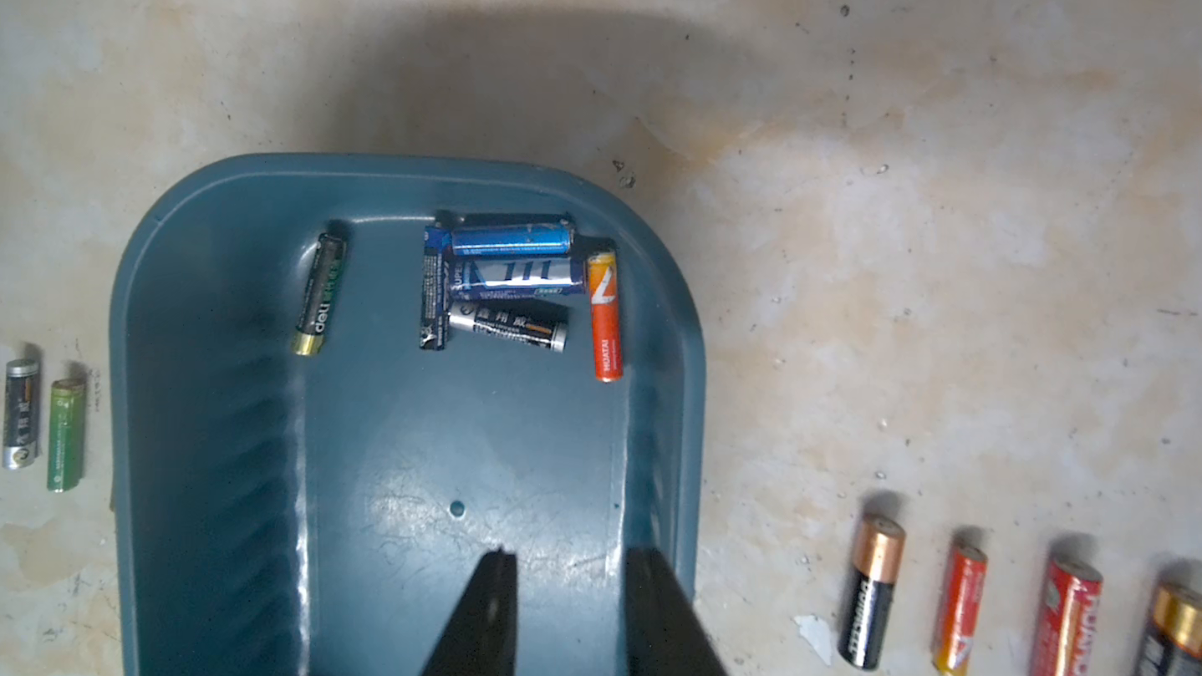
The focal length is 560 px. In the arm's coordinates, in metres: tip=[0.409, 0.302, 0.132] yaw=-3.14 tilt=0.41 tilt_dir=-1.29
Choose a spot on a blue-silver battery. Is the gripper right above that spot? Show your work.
Blue-silver battery: at (532, 237)
Spot straight below the gripper: (596, 392)
Error right in the picture ~ -0.022 m
Error up in the picture ~ 0.053 m
Picture right, in the arm's axes = (cos(yaw), sin(yaw)) = (cos(-3.14), sin(-3.14)) = (-1.000, -0.002)
Picture up, in the arm's axes = (-sin(yaw), cos(yaw)) = (0.002, -1.000)
Move = error right * picture right + error up * picture up = -0.022 * (-1.000, -0.002) + 0.053 * (0.002, -1.000) = (0.022, -0.053) m
New position = tip + move = (0.409, 0.302) + (0.022, -0.053) = (0.431, 0.249) m
Distance to move = sqrt(0.022**2 + (-0.053)**2) = 0.057 m
Lined up (within 0.02 m)? 0.057 >= 0.02, so no
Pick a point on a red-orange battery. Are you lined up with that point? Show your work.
Red-orange battery: at (966, 561)
Spot straight below the gripper: (596, 392)
Error right in the picture ~ 0.128 m
Error up in the picture ~ -0.050 m
Picture right, in the arm's axes = (cos(yaw), sin(yaw)) = (cos(-3.14), sin(-3.14)) = (-1.000, -0.002)
Picture up, in the arm's axes = (-sin(yaw), cos(yaw)) = (0.002, -1.000)
Move = error right * picture right + error up * picture up = 0.128 * (-1.000, -0.002) + (-0.050) * (0.002, -1.000) = (-0.128, 0.050) m
New position = tip + move = (0.409, 0.302) + (-0.128, 0.050) = (0.281, 0.352) m
Distance to move = sqrt((-0.128)**2 + 0.050**2) = 0.137 m
Lined up (within 0.02 m)? 0.137 >= 0.02, so no
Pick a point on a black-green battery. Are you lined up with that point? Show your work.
Black-green battery: at (69, 390)
Spot straight below the gripper: (596, 392)
Error right in the picture ~ -0.213 m
Error up in the picture ~ -0.007 m
Picture right, in the arm's axes = (cos(yaw), sin(yaw)) = (cos(-3.14), sin(-3.14)) = (-1.000, -0.002)
Picture up, in the arm's axes = (-sin(yaw), cos(yaw)) = (0.002, -1.000)
Move = error right * picture right + error up * picture up = -0.213 * (-1.000, -0.002) + (-0.007) * (0.002, -1.000) = (0.213, 0.007) m
New position = tip + move = (0.409, 0.302) + (0.213, 0.007) = (0.622, 0.309) m
Distance to move = sqrt(0.213**2 + 0.007**2) = 0.213 m
Lined up (within 0.02 m)? 0.213 >= 0.02, so no
